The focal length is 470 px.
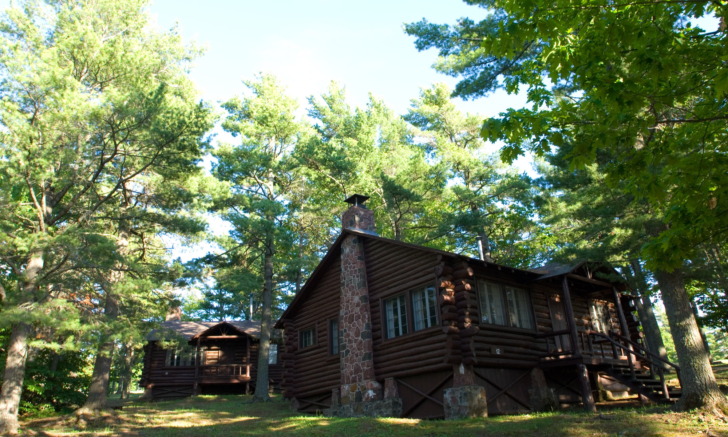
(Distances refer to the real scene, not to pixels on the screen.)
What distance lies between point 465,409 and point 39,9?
19.3 metres

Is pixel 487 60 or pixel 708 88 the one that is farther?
pixel 487 60

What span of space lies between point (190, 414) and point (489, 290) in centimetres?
1234

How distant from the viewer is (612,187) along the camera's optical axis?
664 cm

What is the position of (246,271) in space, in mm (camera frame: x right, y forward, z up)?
(-7267, 29453, -3311)

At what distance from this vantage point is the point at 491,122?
595 cm

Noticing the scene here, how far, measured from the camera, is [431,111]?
31.0 metres

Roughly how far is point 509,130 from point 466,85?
376 inches

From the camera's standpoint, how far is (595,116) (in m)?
7.04

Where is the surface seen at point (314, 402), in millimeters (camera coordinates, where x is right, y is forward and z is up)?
(-1876, 17906, -6933)

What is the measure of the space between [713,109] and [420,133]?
28.0m

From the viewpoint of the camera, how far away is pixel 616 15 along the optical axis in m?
5.48

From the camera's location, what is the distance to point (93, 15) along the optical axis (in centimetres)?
1759

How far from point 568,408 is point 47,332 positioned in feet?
66.7

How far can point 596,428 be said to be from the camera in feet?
30.9

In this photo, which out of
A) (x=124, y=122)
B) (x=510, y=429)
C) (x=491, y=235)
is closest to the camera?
(x=510, y=429)

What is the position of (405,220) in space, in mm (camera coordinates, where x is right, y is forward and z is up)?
(2511, 28828, -144)

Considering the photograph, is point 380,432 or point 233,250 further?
point 233,250

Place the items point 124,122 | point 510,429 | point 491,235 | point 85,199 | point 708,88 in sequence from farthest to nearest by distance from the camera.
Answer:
point 491,235 > point 85,199 > point 124,122 > point 510,429 > point 708,88

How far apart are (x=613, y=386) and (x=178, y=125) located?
1732 centimetres

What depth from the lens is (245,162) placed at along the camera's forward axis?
26.3m

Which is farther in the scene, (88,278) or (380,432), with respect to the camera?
(88,278)

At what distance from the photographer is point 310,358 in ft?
61.1
